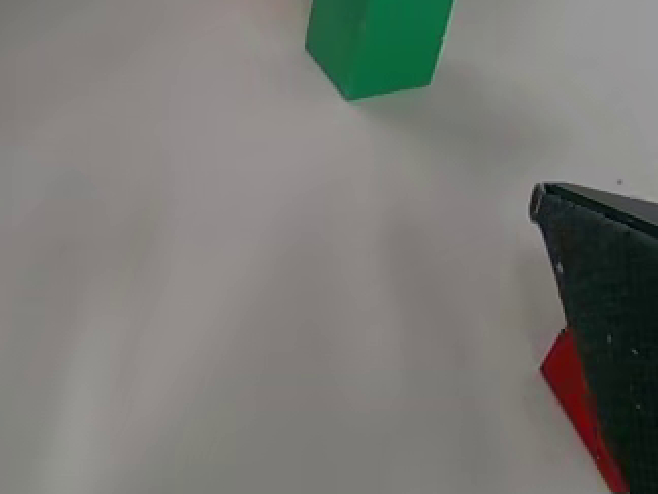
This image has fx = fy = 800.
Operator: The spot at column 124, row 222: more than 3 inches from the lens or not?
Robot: yes
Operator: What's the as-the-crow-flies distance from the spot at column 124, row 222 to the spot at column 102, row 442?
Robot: 2.4 inches
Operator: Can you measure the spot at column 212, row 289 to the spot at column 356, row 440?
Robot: 1.9 inches
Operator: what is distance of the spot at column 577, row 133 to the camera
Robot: 10.2 inches
